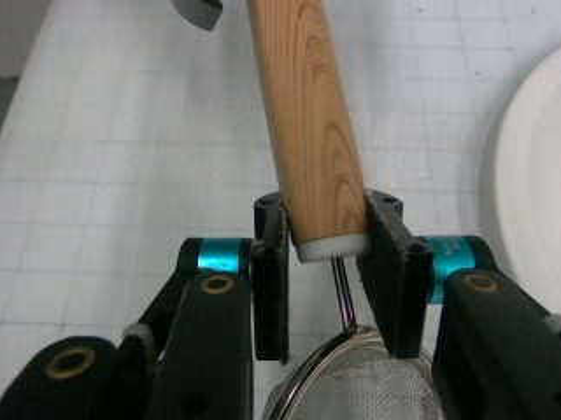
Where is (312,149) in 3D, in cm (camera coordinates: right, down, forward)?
(0.8, -1.4, 8.9)

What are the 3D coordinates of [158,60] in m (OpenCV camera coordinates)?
(-0.060, -0.074, 0.189)

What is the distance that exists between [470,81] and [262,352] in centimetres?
16.2

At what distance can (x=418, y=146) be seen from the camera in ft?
0.54

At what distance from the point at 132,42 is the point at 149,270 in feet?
0.40

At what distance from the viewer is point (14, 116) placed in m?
0.18

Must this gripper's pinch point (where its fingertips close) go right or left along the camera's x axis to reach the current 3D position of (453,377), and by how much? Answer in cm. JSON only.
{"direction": "right", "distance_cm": 2.1}

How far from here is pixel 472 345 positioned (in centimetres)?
5.9

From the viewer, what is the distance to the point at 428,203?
15.4 cm

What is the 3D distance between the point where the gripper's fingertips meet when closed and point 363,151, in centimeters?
6.8

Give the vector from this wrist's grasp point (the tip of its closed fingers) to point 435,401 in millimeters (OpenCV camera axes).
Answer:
(41, 56, 14)

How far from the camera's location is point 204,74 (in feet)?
0.60

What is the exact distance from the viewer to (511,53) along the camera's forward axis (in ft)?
0.60

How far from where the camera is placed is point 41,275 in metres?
0.15

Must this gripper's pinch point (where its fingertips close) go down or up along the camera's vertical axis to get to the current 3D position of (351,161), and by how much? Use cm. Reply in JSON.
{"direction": "up", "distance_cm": 2.0}

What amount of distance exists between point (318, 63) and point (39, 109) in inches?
5.99

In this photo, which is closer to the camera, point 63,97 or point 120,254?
point 120,254

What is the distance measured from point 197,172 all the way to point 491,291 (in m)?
0.13

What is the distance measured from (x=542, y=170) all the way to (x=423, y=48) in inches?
3.25

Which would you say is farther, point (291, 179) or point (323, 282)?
point (323, 282)

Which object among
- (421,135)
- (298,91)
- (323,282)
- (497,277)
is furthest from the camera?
(421,135)

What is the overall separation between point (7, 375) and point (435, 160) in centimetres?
18.4

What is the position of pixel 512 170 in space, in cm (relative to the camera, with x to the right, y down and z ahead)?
(9.1, -1.5, 14.7)

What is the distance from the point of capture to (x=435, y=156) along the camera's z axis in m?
0.16

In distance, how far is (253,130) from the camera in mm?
171

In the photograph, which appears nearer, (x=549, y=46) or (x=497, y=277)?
(x=497, y=277)

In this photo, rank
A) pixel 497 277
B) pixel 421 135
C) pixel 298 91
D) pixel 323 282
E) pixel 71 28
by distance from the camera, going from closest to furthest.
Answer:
1. pixel 497 277
2. pixel 298 91
3. pixel 323 282
4. pixel 421 135
5. pixel 71 28
